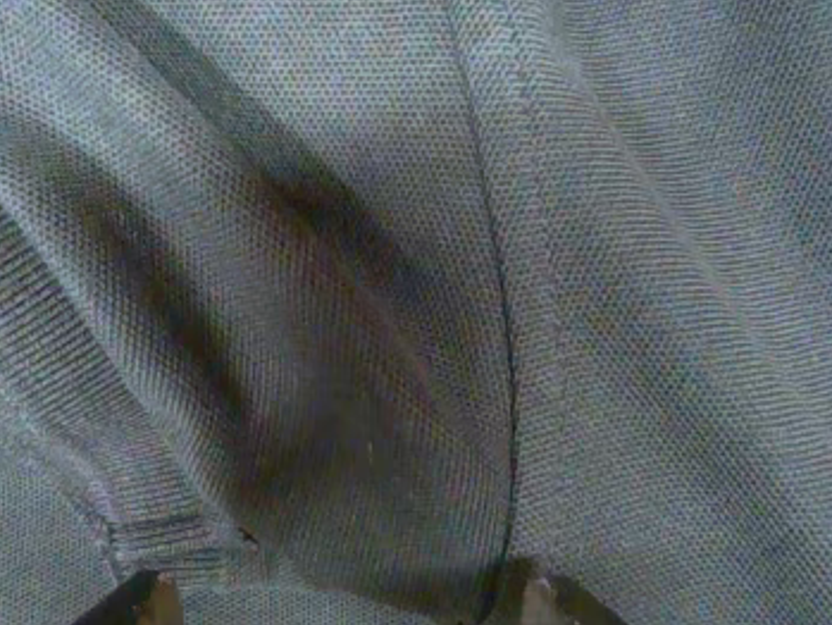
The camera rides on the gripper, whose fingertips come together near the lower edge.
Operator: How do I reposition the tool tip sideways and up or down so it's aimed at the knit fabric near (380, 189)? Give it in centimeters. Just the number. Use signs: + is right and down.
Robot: (0.4, -4.4)
